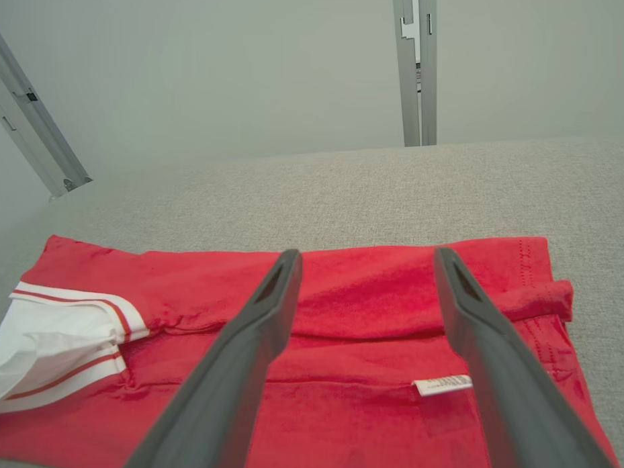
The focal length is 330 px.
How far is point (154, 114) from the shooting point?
902 millimetres

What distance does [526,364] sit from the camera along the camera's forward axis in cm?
6.2

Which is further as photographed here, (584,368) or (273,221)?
(273,221)

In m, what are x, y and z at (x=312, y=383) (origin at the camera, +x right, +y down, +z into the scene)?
(0.001, 0.086, 0.192)

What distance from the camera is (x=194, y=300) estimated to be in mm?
258

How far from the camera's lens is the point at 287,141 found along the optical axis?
0.837 meters

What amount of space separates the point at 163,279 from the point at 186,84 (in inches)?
27.12

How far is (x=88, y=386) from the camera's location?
0.228 meters

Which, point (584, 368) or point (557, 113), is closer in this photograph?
point (584, 368)

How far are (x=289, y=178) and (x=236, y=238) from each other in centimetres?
12.7

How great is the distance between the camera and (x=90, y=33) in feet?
2.679

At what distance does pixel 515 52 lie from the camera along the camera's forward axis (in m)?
0.582

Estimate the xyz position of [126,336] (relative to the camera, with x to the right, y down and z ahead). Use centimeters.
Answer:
(-12.9, 7.1, 24.6)

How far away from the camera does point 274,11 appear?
67.3cm

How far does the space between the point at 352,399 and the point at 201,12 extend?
816mm

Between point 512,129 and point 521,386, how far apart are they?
76.4 cm

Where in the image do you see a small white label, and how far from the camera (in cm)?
(442, 385), 14.5 cm

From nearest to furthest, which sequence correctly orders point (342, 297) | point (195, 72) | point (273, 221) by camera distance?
point (342, 297)
point (273, 221)
point (195, 72)
